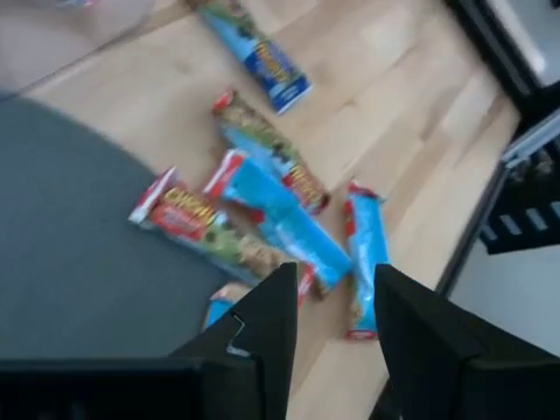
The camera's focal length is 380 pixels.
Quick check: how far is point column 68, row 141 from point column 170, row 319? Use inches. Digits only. 4.8
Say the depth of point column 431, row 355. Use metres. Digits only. 0.067
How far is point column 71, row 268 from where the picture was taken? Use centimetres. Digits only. 21.3
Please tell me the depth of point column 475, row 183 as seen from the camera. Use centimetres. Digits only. 42.5
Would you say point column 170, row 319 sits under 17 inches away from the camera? Yes.
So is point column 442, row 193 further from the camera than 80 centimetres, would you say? No.
